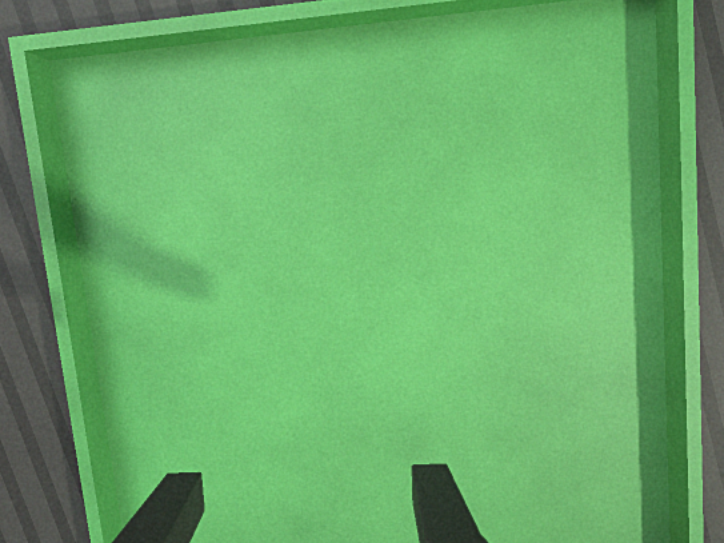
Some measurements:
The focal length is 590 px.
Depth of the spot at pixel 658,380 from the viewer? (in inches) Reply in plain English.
That's 8.2 in.
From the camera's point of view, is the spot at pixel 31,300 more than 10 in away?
no
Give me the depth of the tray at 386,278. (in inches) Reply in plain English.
I'd say 8.1 in.
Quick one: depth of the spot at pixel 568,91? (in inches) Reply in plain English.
That's 7.8 in.
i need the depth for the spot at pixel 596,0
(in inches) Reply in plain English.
Estimated at 7.6 in.
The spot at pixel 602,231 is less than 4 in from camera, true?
no
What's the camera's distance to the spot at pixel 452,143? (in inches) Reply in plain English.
It's about 7.9 in away.
